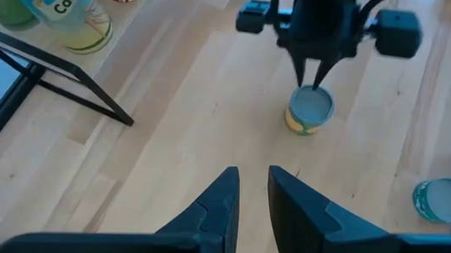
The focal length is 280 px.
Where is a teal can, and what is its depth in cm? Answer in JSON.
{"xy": [443, 198], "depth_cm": 38.4}
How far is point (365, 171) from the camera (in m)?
0.428
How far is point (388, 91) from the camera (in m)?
0.470
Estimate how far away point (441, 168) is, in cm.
42.7
